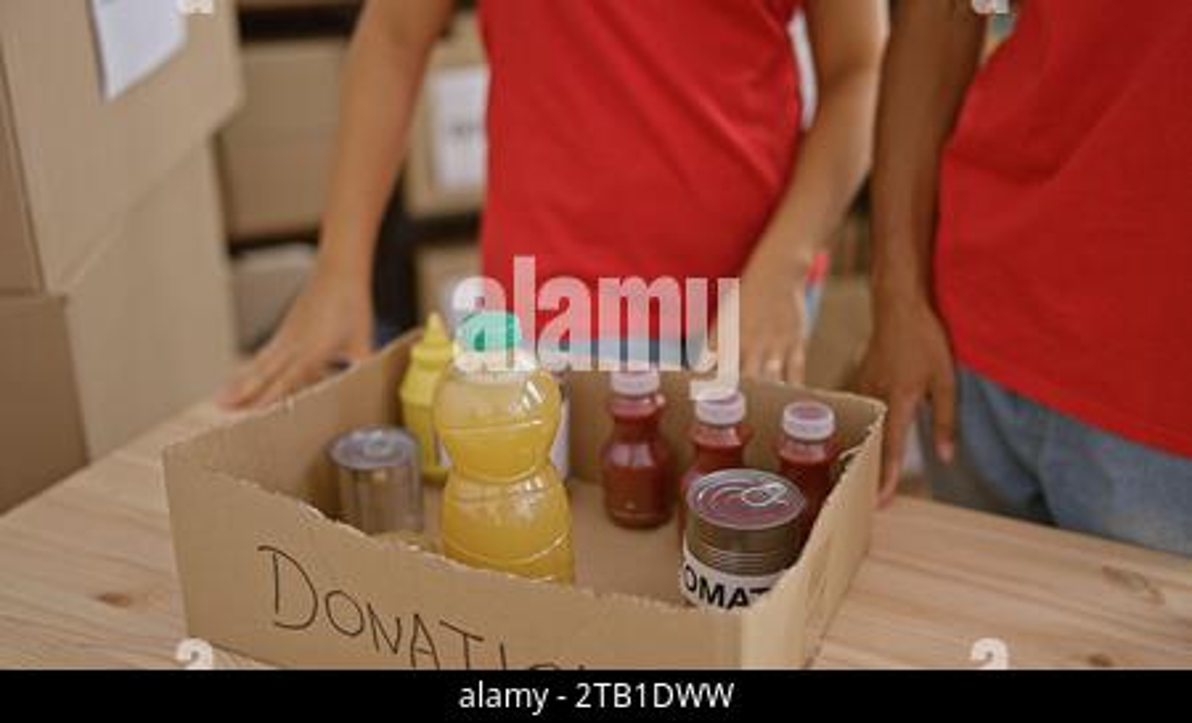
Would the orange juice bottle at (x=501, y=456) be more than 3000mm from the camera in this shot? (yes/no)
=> no
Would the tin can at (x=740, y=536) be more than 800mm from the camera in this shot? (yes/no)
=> yes
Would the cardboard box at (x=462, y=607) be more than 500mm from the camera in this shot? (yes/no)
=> yes
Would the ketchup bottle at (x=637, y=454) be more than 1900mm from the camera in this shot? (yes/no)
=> no
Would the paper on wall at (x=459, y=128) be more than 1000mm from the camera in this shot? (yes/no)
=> yes
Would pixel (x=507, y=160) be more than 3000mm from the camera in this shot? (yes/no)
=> no
